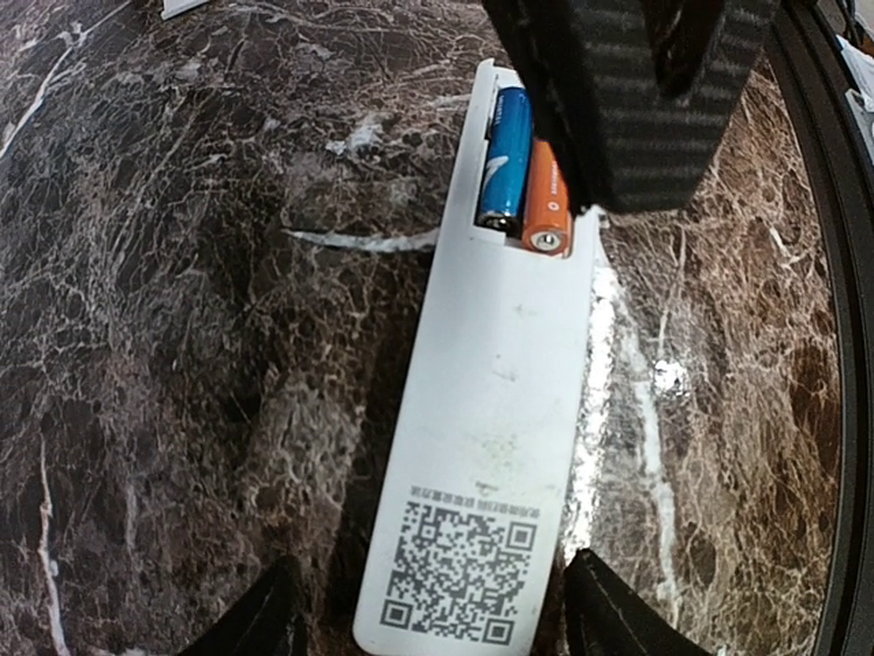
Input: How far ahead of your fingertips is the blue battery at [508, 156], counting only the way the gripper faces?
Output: 50 mm
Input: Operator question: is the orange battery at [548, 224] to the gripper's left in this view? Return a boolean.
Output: False
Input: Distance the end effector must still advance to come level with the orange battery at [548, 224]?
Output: 35 mm
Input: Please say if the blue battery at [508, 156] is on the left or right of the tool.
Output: Right
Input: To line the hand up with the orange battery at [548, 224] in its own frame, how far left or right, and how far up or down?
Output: Right: 24 mm / up: 68 mm
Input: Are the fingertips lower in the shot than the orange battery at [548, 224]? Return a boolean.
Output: True
